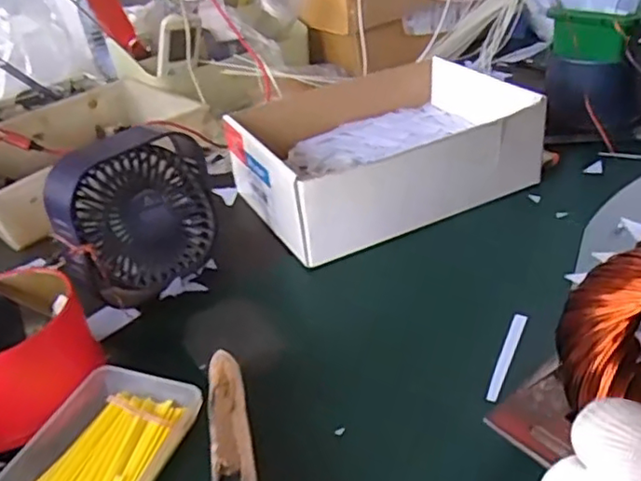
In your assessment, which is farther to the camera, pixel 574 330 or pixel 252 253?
pixel 252 253

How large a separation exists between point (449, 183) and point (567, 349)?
0.30 metres

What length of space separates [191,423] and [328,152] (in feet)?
1.02

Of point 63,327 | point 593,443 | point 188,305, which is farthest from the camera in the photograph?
point 188,305

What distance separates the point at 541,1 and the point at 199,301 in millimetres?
597

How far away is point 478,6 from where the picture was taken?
862 mm

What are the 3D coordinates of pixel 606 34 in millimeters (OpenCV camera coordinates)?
(276, -199, 595)

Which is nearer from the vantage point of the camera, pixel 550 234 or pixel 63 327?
pixel 63 327

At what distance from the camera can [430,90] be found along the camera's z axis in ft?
2.20

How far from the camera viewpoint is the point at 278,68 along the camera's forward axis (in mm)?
784

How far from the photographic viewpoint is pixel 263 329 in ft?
1.45

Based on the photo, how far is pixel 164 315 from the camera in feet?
1.52

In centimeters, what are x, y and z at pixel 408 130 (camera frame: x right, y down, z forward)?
(8.7, -10.9, 61.2)

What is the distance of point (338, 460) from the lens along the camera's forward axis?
0.34 metres

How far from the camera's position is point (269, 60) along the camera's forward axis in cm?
78.0

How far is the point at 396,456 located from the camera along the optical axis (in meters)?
0.34

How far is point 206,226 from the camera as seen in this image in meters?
0.49

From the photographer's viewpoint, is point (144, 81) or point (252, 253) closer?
point (252, 253)

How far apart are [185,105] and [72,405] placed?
1.259 feet

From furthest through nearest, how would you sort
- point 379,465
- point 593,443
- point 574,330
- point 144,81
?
point 144,81 > point 379,465 > point 574,330 > point 593,443

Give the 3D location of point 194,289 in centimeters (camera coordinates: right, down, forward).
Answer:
(-10.1, 3.9, 49.3)

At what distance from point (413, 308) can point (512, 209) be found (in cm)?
15.9

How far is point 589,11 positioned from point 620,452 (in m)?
0.55
